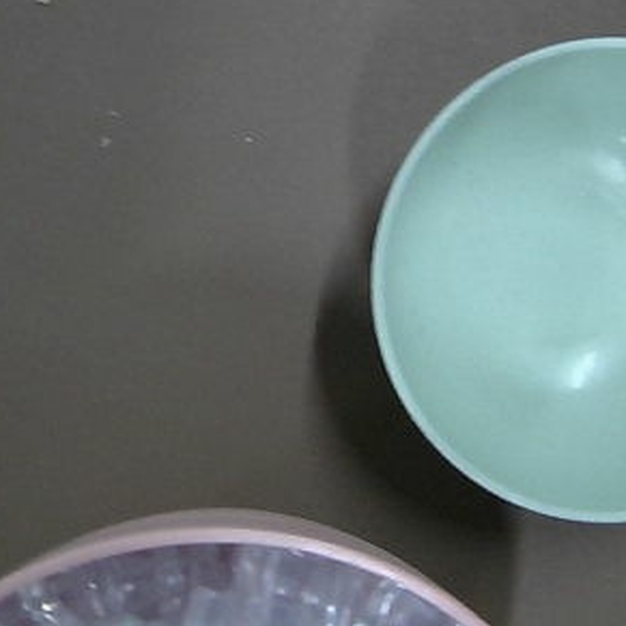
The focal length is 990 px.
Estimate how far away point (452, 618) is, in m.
0.231
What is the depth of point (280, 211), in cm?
32.6
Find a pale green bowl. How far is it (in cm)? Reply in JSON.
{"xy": [612, 261], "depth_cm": 32.3}
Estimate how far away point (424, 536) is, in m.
0.329
